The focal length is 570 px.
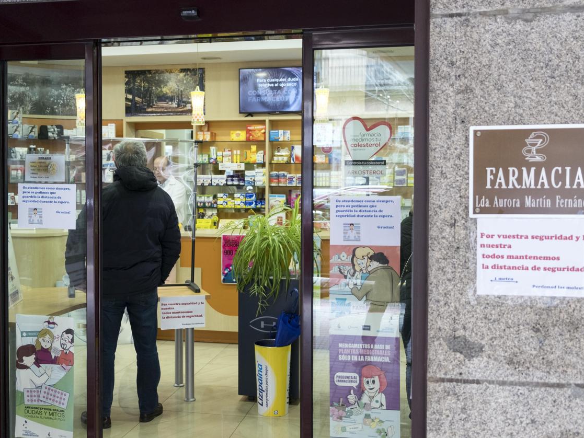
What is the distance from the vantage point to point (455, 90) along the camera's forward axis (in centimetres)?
125

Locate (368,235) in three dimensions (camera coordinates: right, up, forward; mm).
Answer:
(369, -82, 2730)

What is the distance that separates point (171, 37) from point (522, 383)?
2.31m

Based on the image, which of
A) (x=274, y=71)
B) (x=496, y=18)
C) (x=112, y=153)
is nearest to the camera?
(x=496, y=18)

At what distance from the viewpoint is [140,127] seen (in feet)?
26.0

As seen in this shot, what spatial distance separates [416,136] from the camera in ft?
4.18

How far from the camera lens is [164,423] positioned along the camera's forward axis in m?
3.77

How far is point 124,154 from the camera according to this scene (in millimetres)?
3723

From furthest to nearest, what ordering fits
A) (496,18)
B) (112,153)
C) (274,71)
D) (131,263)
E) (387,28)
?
(274,71) → (112,153) → (131,263) → (387,28) → (496,18)

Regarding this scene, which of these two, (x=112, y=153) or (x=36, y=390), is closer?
(x=36, y=390)

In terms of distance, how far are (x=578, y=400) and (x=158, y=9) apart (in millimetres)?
2468

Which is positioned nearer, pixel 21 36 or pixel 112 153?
pixel 21 36

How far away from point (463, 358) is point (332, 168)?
5.32 ft

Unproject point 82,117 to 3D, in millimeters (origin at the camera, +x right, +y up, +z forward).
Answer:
(-1090, 529, 2934)

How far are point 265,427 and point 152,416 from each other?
2.59ft

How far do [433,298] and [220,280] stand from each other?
182 inches

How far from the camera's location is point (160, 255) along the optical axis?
3.87 meters

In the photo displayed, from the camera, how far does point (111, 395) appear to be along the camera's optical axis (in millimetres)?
3692

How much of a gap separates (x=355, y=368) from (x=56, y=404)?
1.62m

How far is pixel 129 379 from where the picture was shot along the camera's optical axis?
4754 mm

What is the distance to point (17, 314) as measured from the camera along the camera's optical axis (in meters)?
3.06

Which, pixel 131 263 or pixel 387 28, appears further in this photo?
pixel 131 263

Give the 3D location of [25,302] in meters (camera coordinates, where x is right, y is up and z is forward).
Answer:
(-1.45, -0.45, 3.07)
